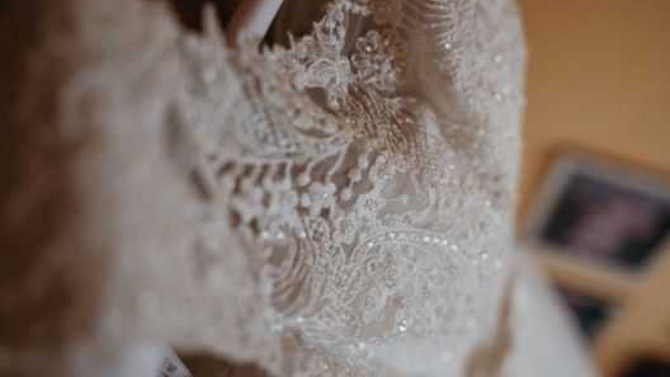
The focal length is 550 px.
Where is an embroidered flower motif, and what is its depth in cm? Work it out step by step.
Position in the image: (378, 60)
Endpoints: (373, 29), (382, 90)
Apparent size = sqrt((382 - 373)**2 + (90 - 29)**2) = 62 px
Physical size ~ 4.4 cm
Distance = focal length * physical size / apparent size = 550 * 4.4 / 62 = 39.0 cm
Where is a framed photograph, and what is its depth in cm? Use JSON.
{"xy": [610, 212], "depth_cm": 80.0}
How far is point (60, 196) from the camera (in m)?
0.251
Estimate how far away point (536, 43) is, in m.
0.614
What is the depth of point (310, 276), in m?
0.340
